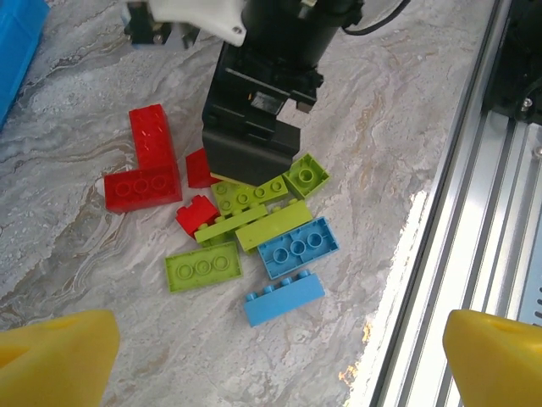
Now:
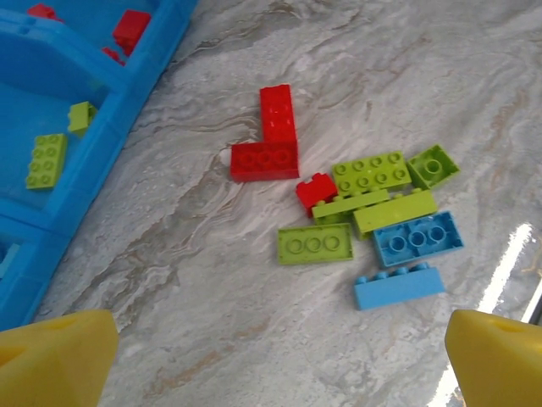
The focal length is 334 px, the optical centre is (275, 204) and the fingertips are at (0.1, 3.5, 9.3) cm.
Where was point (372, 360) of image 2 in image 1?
[271, 368]
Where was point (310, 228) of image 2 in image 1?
[198, 251]
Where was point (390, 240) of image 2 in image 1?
[273, 252]
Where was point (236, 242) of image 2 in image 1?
[125, 276]
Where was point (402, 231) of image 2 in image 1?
[285, 241]
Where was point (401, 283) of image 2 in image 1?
[287, 293]
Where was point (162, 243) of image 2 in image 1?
[41, 292]
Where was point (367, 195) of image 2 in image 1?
[247, 212]
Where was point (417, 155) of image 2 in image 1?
[291, 166]
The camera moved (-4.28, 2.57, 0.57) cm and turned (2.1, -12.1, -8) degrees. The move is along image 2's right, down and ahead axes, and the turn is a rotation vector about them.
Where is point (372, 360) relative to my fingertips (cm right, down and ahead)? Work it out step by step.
In image 1: (271, 368)
Lens distortion: small
Without the rotation = (271, 368) rotated by (-2.1, 12.1, 8) degrees = (318, 388)
Shift in x = 318 - 372 = -54 px
Pixels from centre = 318 - 275 = 43 px
Depth = (focal length × move right - pixels from centre × move ahead) / shift = (334 × (-4.28) - 43 × 0.57) / (-54) = (-1429.52 - 24.51) / (-54) = -1454.03 / (-54) = 26.9 cm
Right of the camera ≈ 7.9 cm
Down from the camera ≈ 12.8 cm
From the fingertips = (right, down, depth) - fingertips = (7.9, 12.8, 26.9) - (0.1, 3.5, 9.3) = (7.8, 9.3, 17.6) cm
Between the fingers? no
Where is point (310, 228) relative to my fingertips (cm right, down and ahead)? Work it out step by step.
In image 1: (198, 251)
Lens distortion: small
Without the rotation = (198, 251) rotated by (-2.1, 12.1, 8) degrees = (263, 256)
Shift in x = 263 - 310 = -47 px
Pixels from centre = 263 - 275 = -12 px
Depth = (focal length × move right - pixels from centre × move ahead) / shift = (334 × (-4.28) - (-12) × 0.57) / (-47) = (-1429.52 - (-6.84)) / (-47) = -1422.68 / (-47) = 30.3 cm
Right of the camera = (x - centre x) × depth / focal length = (310 - 275) × 30.3 / 334 = 3.2 cm
Down from the camera = (y - centre y) × depth / focal length = (228 - 204) × 30.3 / 334 = 2.2 cm
From the fingertips = (right, down, depth) - fingertips = (3.2, 2.2, 30.3) - (0.1, 3.5, 9.3) = (3.1, -1.3, 21.0) cm
Between the fingers? no
